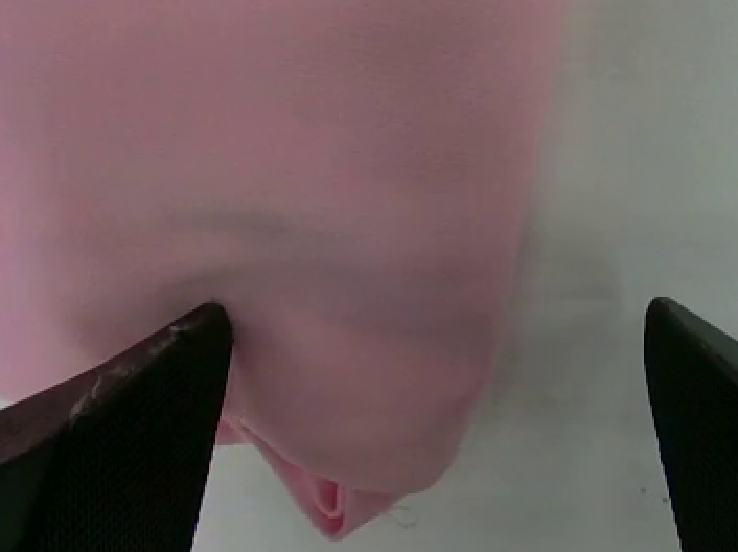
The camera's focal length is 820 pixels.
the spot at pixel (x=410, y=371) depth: 0.15 m
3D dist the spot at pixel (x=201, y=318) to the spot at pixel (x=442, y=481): 0.08 m
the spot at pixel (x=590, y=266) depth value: 0.15 m
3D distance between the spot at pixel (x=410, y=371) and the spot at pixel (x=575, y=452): 0.05 m
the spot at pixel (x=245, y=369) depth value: 0.16 m
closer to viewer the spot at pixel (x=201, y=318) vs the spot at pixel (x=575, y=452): the spot at pixel (x=201, y=318)
